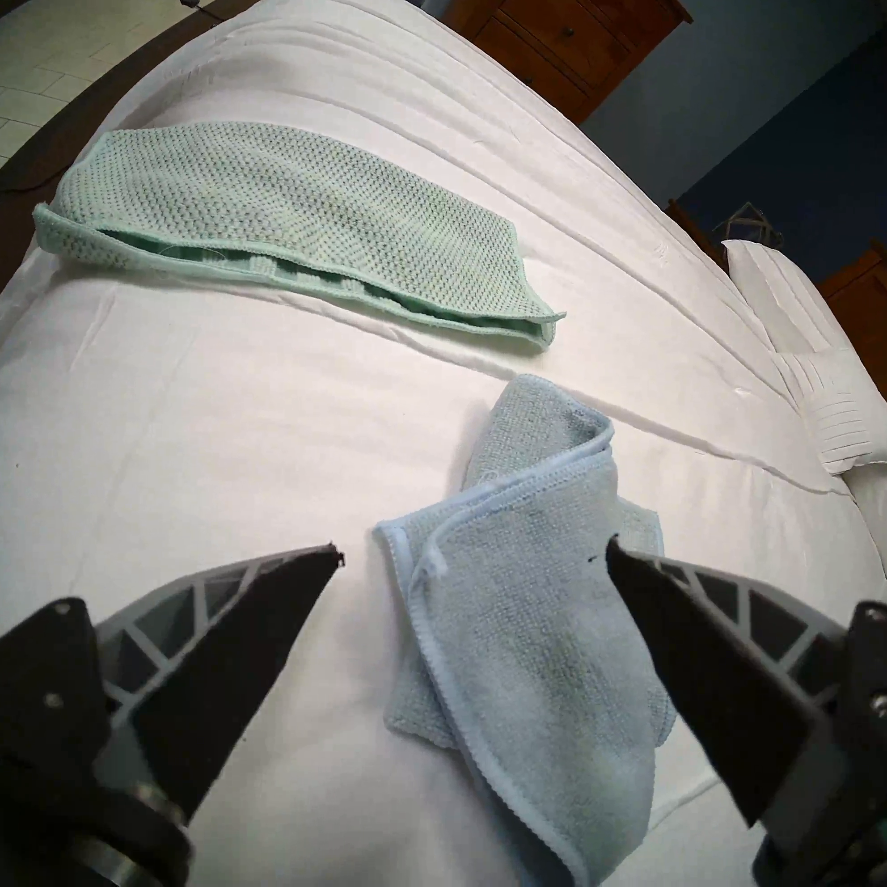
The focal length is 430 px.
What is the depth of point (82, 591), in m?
0.10
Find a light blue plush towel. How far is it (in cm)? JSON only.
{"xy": [523, 619], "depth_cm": 14.1}
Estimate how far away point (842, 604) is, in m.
0.43
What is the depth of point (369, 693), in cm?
12.0
